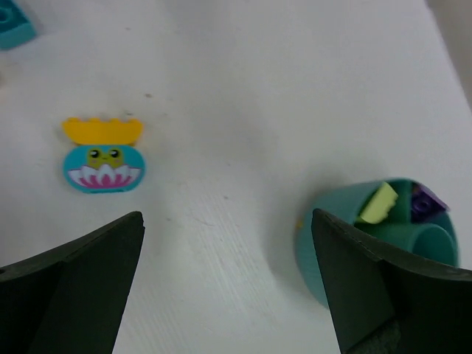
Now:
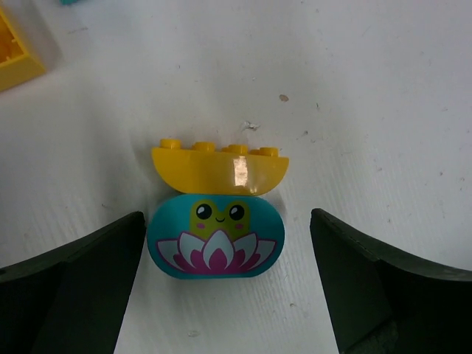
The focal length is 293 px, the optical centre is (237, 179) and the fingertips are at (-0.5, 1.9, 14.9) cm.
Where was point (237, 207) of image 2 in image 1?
[115, 151]
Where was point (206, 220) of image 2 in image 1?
[96, 158]
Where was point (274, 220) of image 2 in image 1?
[139, 158]
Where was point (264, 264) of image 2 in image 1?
[135, 181]
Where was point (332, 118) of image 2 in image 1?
[180, 105]
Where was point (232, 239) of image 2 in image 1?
[113, 168]
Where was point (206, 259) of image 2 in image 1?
[99, 180]
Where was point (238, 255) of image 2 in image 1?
[118, 177]
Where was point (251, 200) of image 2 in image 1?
[123, 147]
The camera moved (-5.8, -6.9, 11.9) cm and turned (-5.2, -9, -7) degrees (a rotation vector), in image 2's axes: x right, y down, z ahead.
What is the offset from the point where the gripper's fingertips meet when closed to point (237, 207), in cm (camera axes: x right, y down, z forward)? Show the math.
Match in image 1: (115, 151)
Lens distortion: small
Corrected for the turn = (115, 151) rotated by (5.2, 9, 7) degrees = (170, 114)
Disparity in y = 114 - 207 = -93 px
Pixels from centre = 114 - 179 = -65 px
Depth = (focal length * move down - pixels from centre * move ahead) / disparity = (293 * (-6.9) - (-65) * 11.9) / (-93) = (-2021.7 - (-773.5)) / (-93) = -1248.2 / (-93) = 13.4 cm
Right of the camera = (x - centre x) * depth / focal length = (237 - 237) * 13.4 / 293 = 0.0 cm
Down from the camera = (y - centre y) * depth / focal length = (207 - 179) * 13.4 / 293 = 1.3 cm
From the fingertips = (right, down, depth) - fingertips = (0.0, 1.3, 13.4) - (-0.5, 1.9, 14.9) = (0.5, -0.6, -1.5) cm
Between the fingers? maybe
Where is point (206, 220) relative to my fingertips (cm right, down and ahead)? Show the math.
Match in image 1: (96, 158)
Lens distortion: small
Corrected for the turn = (96, 158) rotated by (5.2, 9, 7) degrees = (153, 119)
Disparity in y = 119 - 220 = -101 px
Pixels from centre = 119 - 179 = -60 px
Depth = (focal length * move down - pixels from centre * move ahead) / disparity = (293 * (-6.9) - (-60) * 11.9) / (-101) = (-2021.7 - (-714)) / (-101) = -1307.7 / (-101) = 12.9 cm
Right of the camera = (x - centre x) * depth / focal length = (206 - 237) * 12.9 / 293 = -1.4 cm
Down from the camera = (y - centre y) * depth / focal length = (220 - 179) * 12.9 / 293 = 1.8 cm
From the fingertips = (right, down, depth) - fingertips = (-1.4, 1.8, 12.9) - (-0.5, 1.9, 14.9) = (-0.9, -0.1, -2.0) cm
Between the fingers? maybe
